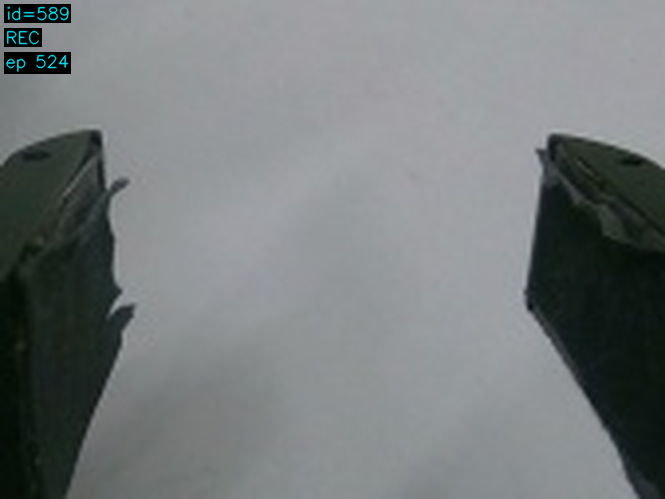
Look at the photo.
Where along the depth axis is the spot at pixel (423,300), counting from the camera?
6.0 inches
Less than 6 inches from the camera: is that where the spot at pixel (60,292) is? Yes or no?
yes
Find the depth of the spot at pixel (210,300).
5.6 inches
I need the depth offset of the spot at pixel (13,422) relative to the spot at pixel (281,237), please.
-3.0 inches
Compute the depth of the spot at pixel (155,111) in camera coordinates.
6.3 inches
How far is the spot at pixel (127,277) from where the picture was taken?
5.5 inches
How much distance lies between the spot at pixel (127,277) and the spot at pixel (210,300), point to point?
0.6 inches
